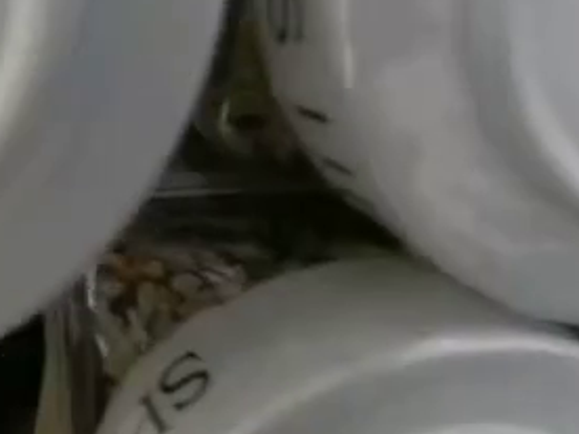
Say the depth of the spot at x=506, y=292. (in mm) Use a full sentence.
The spot at x=506, y=292 has a depth from the camera of 72 mm.

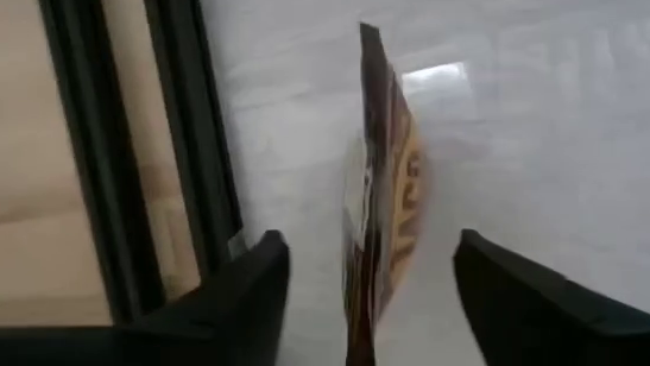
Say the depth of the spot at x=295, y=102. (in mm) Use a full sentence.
The spot at x=295, y=102 has a depth from the camera of 198 mm.

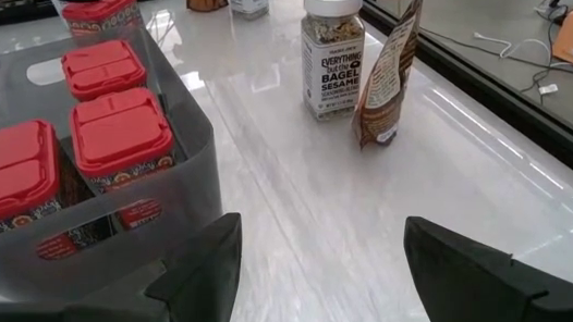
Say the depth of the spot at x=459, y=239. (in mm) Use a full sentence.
The spot at x=459, y=239 has a depth from the camera of 84 mm.

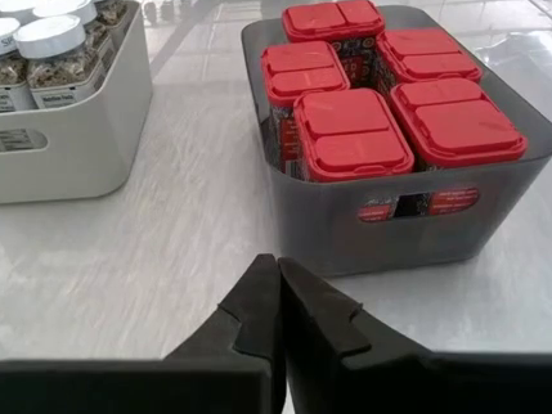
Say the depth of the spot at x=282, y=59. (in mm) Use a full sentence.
The spot at x=282, y=59 has a depth from the camera of 263 mm.

